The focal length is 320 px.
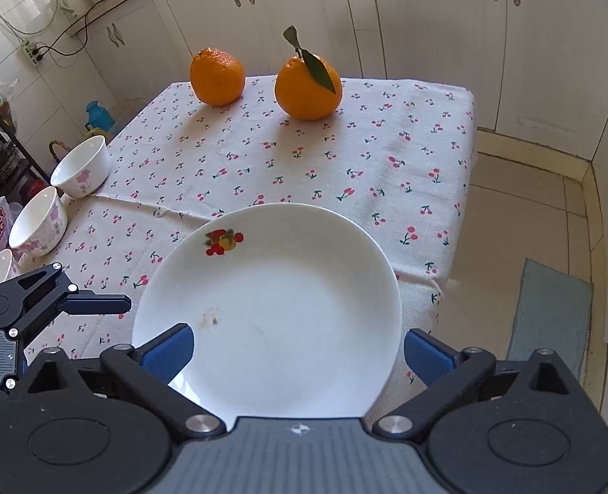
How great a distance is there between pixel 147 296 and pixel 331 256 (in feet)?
0.458

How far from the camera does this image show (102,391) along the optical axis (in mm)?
76

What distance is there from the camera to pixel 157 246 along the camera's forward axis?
317 mm

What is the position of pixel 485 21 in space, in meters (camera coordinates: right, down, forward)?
(0.499, -0.622, 0.637)

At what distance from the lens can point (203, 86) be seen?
1.386 feet

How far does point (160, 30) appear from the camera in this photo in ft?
3.711

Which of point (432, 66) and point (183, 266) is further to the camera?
point (432, 66)

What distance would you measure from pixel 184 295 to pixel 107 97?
2.061 metres

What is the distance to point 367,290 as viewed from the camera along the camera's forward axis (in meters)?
0.203

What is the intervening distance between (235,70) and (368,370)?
0.435m

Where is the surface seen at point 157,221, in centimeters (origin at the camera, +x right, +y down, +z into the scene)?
(-16.5, -2.9, 34.1)

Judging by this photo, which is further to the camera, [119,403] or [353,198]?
[353,198]

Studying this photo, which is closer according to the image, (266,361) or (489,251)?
(266,361)

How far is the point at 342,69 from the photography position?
3.325ft

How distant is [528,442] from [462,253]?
0.885 metres

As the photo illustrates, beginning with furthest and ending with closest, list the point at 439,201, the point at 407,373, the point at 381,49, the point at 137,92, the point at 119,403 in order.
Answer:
the point at 137,92 > the point at 381,49 > the point at 439,201 > the point at 407,373 > the point at 119,403

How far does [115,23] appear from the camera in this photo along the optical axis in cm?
113.6

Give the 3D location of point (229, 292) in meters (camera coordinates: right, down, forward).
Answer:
(-0.057, 0.034, 0.245)

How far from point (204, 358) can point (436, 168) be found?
26.7 cm

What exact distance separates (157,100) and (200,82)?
19.6 cm

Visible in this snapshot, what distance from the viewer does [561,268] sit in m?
0.711

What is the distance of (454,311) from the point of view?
75.3 centimetres

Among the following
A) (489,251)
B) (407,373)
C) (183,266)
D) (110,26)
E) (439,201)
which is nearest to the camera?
(407,373)
